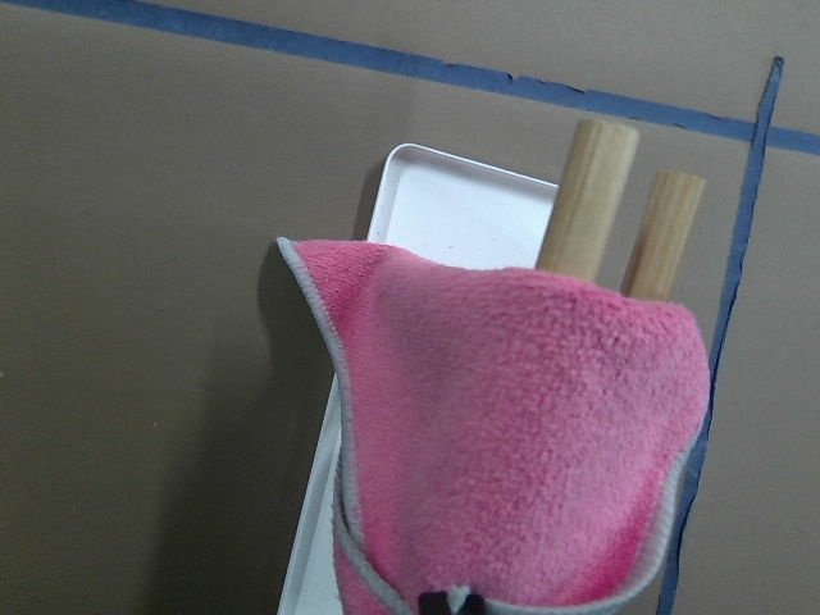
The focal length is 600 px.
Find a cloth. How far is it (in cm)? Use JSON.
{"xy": [525, 406], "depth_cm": 14.5}
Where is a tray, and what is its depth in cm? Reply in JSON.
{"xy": [463, 212], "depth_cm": 27.9}
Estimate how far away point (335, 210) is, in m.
0.269
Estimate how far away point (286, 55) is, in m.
0.255
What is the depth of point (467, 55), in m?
0.269
